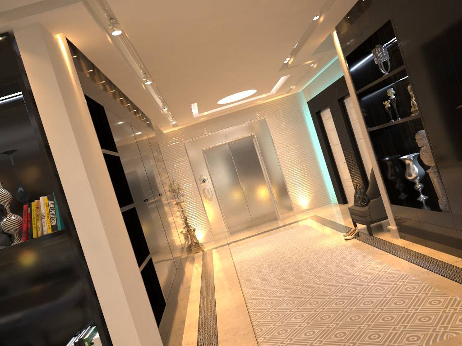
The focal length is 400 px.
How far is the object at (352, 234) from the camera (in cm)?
559.5
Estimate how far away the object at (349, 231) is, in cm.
578.6
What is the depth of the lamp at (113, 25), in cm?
300.0
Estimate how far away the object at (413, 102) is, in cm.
405.5
